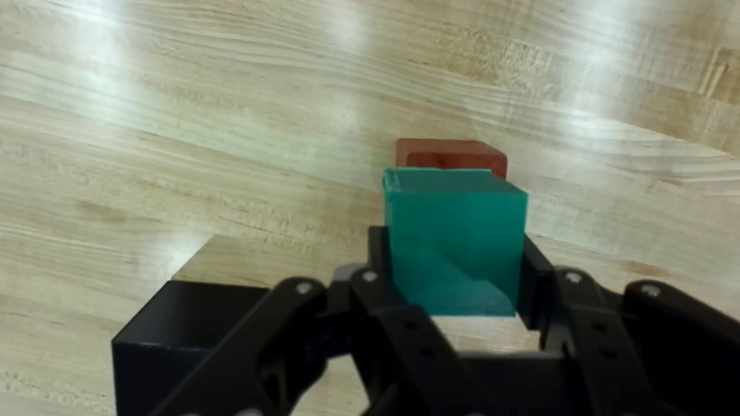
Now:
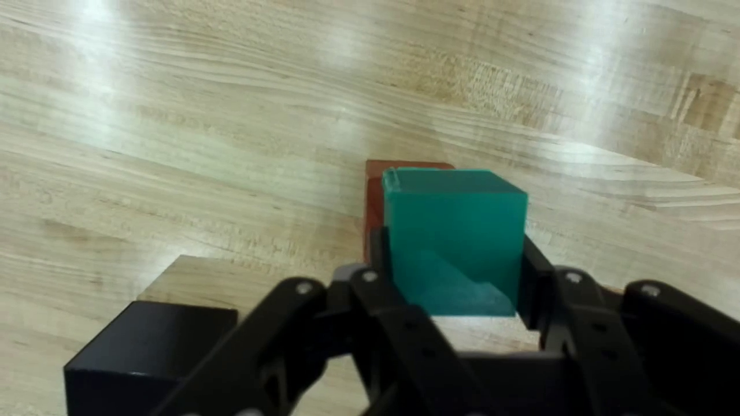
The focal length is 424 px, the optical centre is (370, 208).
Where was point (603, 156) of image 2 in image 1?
[632, 132]
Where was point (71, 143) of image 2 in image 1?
[108, 125]
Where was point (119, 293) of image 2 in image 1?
[154, 273]
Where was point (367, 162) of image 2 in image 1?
[399, 140]
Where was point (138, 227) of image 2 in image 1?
[173, 208]
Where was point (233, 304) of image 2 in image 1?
[266, 283]
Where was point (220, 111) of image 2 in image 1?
[254, 91]
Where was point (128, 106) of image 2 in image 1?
[164, 87]
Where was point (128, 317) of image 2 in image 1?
[162, 297]
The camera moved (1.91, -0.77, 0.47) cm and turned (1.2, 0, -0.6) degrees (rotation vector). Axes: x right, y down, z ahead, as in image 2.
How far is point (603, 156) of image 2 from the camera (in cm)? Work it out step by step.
Match in image 1: (632, 132)
Lens distortion: small
Corrected for the turn = (632, 132) rotated by (-1.2, 0, 0.6) degrees = (632, 144)
Parallax in x = 632 - 603 = 29 px
Pixels from centre = 632 - 370 = 262 px
Depth = (focal length · move right - pixels from centre · move ahead) / parallax = (424 · 1.91 - 262 · 0.47) / 29 = (809.84 - 123.14) / 29 = 686.7 / 29 = 23.7 cm
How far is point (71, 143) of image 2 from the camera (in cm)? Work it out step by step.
Match in image 1: (108, 125)
Lens distortion: small
Corrected for the turn = (108, 125) rotated by (-1.2, 0, 0.6) degrees = (110, 131)
Parallax in x = 110 - 71 = 39 px
Pixels from centre = 110 - 370 = -260 px
Depth = (focal length · move right - pixels from centre · move ahead) / parallax = (424 · 1.91 - (-260) · 0.47) / 39 = (809.84 - (-122.2)) / 39 = 932.04 / 39 = 23.9 cm
